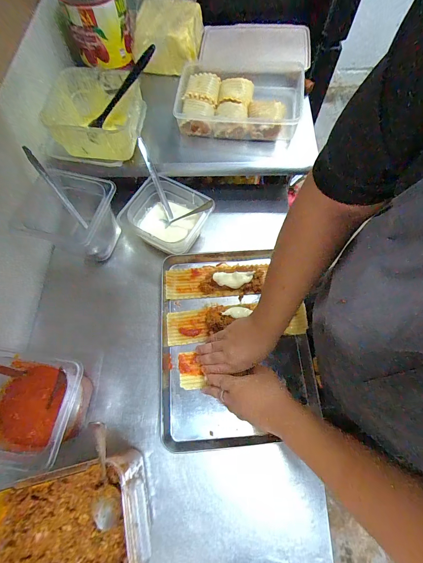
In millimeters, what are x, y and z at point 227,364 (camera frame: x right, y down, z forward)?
(30, 153, 494)

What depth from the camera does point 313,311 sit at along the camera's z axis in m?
0.404

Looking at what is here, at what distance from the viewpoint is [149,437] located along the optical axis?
51.2 centimetres

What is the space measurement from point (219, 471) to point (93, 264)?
499 mm

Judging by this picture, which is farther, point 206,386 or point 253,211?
point 253,211

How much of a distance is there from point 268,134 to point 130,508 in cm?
72.4

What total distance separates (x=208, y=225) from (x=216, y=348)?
1.106 ft

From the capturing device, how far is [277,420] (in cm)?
39.1

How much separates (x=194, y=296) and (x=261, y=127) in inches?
16.03

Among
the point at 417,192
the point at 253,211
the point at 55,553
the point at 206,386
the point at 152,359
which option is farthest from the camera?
the point at 253,211

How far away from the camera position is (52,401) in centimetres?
47.3

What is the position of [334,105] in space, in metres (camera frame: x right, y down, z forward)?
(0.845, -1.205, 1.830)

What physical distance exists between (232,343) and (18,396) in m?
0.388

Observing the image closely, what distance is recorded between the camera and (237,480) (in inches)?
19.39

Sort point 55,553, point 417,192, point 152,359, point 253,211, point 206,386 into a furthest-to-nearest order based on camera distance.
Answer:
point 253,211 → point 152,359 → point 206,386 → point 55,553 → point 417,192

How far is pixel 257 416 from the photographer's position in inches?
16.35

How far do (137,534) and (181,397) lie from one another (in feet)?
0.723

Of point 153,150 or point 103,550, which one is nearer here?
point 103,550

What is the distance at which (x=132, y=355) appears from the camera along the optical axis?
57.3cm

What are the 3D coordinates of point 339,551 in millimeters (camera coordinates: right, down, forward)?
(485, 1025, 1012)

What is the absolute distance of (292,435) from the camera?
1.225 ft

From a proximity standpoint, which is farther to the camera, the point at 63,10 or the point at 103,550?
the point at 63,10

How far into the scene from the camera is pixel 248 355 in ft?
1.552
